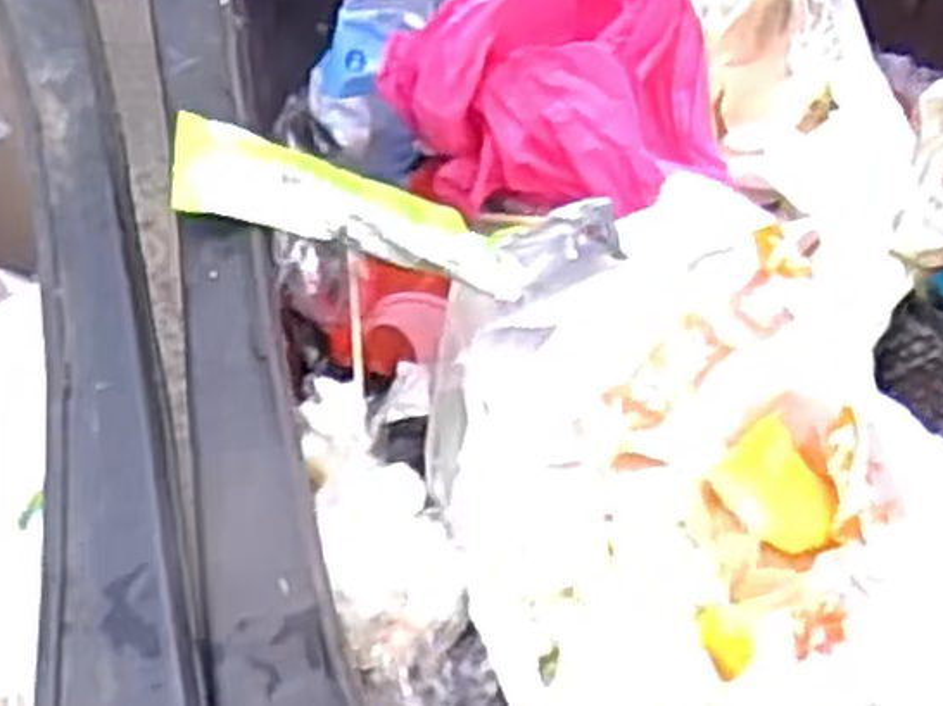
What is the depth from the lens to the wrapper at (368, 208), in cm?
55.1
